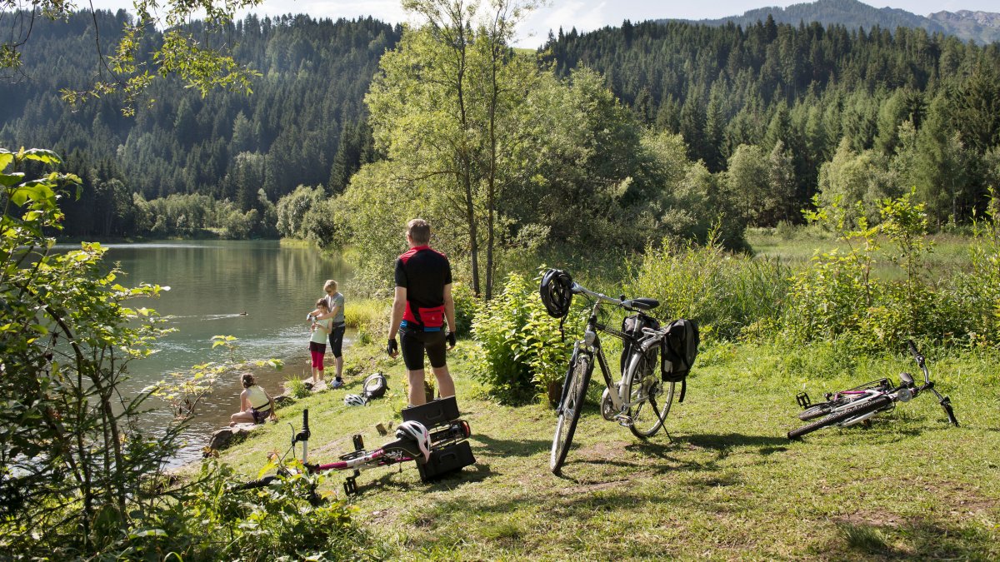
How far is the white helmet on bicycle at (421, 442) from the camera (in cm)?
493.0
